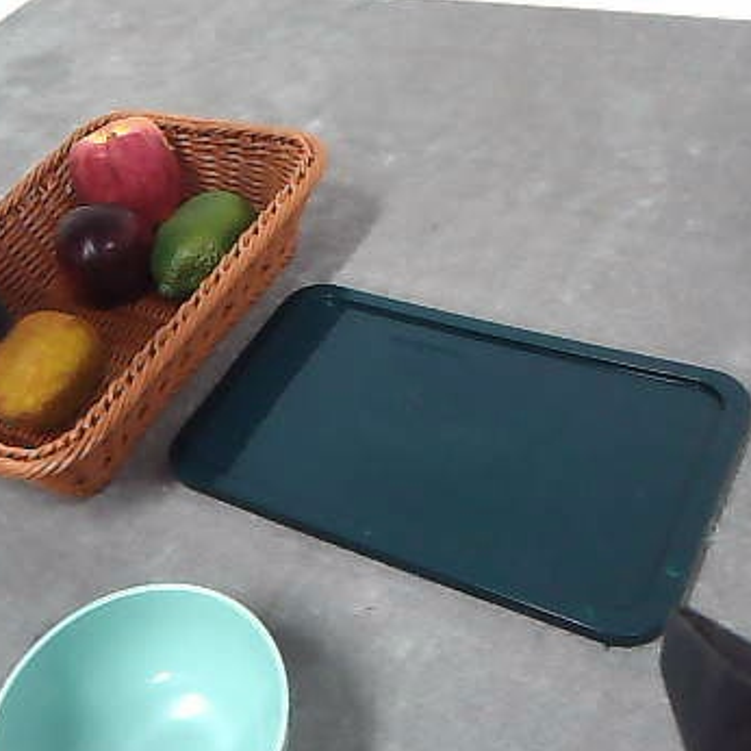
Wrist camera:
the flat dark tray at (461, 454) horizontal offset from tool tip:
0.080 metres right
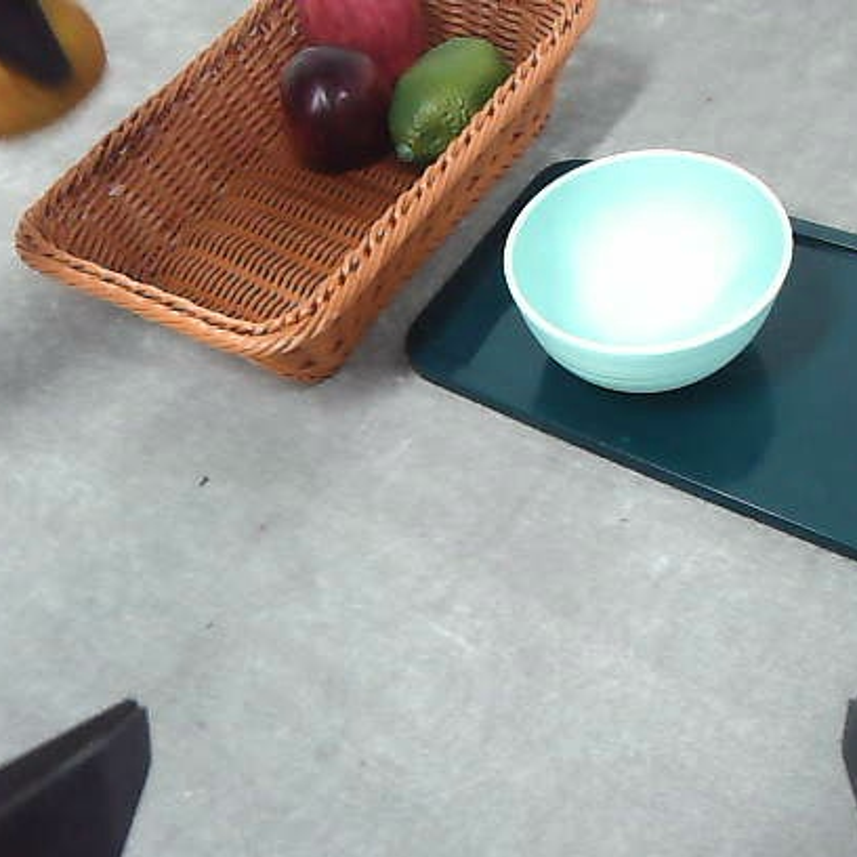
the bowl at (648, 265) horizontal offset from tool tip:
0.072 metres right
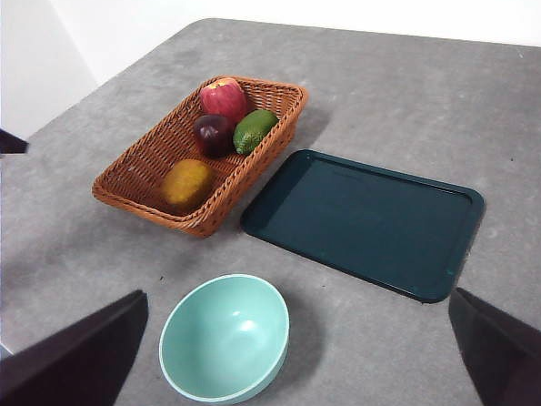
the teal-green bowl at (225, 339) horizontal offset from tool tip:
0.074 metres left
